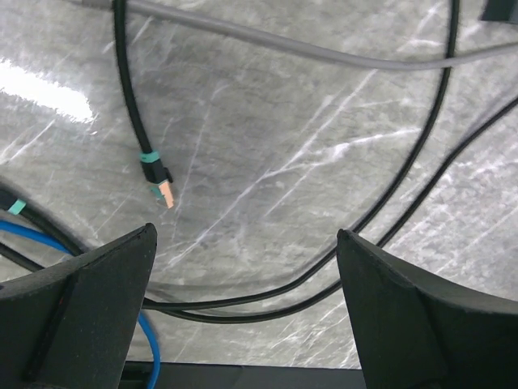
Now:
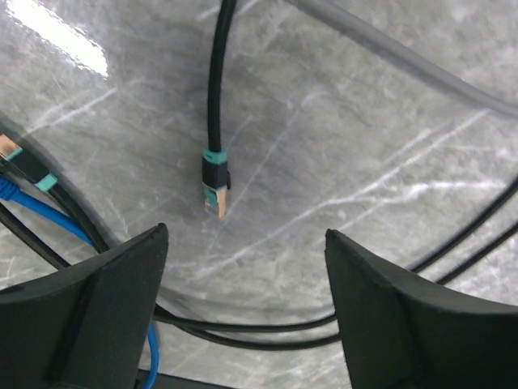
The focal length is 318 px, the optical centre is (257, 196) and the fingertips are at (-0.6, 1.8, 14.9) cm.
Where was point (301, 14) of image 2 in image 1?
[185, 28]
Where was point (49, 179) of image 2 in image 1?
[19, 204]
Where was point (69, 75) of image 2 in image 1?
[13, 118]
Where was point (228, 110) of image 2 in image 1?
[151, 117]
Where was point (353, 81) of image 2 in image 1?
[248, 71]
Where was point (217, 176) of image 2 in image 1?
[155, 173]
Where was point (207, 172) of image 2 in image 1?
[148, 171]
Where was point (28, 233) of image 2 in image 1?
[15, 254]
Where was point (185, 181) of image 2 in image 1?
[134, 184]
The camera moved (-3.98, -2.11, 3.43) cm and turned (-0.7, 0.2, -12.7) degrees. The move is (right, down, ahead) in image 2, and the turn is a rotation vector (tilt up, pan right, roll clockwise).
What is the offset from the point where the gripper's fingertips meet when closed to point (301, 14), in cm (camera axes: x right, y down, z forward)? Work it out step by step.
Same point in image 1: (185, 28)
Lens distortion: small
Without the rotation = (185, 28) rotated by (0.7, -0.2, 12.7) degrees = (223, 11)
Parallax in x = 223 - 301 = -78 px
Pixels from centre = 223 - 257 = -34 px
Depth = (focal length · move right - pixels from centre · move ahead) / parallax = (318 · (-3.98) - (-34) · 3.43) / (-78) = (-1265.64 - (-116.62)) / (-78) = -1149.02 / (-78) = 14.7 cm
Right of the camera = (x - centre x) · depth / focal length = (301 - 257) · 14.7 / 318 = 2.0 cm
Down from the camera = (y - centre y) · depth / focal length = (14 - 196) · 14.7 / 318 = -8.4 cm
Offset = (right, down, depth) - fingertips = (2.0, -8.4, 14.7) - (-0.6, 1.8, 14.9) = (2.6, -10.2, -0.2) cm
Is that point where the fingertips would close? no
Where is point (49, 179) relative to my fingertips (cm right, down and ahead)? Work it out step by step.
Same point in image 1: (19, 204)
Lens distortion: small
Without the rotation = (19, 204) rotated by (0.7, -0.2, 12.7) degrees = (22, 147)
Parallax in y = 147 - 179 = -32 px
Pixels from centre = 147 - 196 = -49 px
Depth = (focal length · move down - pixels from centre · move ahead) / parallax = (318 · (-2.11) - (-49) · 3.43) / (-32) = (-670.98 - (-168.07)) / (-32) = -502.91 / (-32) = 15.7 cm
Right of the camera = (x - centre x) · depth / focal length = (49 - 257) · 15.7 / 318 = -10.3 cm
Down from the camera = (y - centre y) · depth / focal length = (179 - 196) · 15.7 / 318 = -0.8 cm
Offset = (right, down, depth) - fingertips = (-10.3, -0.8, 15.7) - (-0.6, 1.8, 14.9) = (-9.7, -2.6, 0.8) cm
Is that point where the fingertips would close? no
